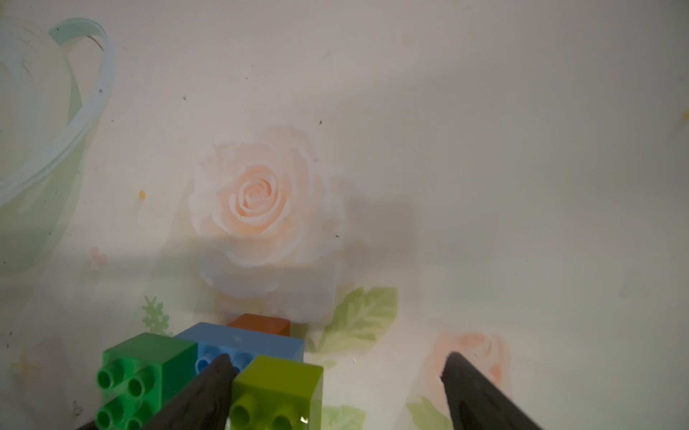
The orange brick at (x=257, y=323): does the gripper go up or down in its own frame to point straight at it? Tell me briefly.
It's down.
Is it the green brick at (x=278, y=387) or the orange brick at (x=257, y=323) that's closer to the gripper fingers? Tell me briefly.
The green brick.
